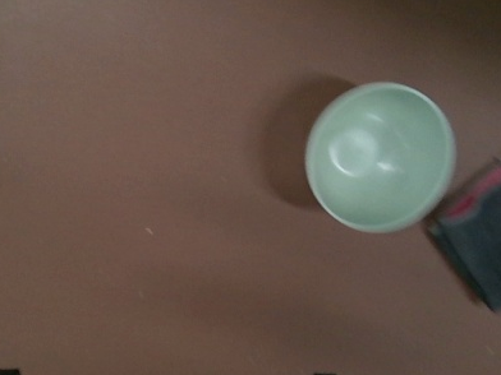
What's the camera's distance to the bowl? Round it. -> Around 17 in.
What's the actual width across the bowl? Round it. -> Best guess: 5 in.
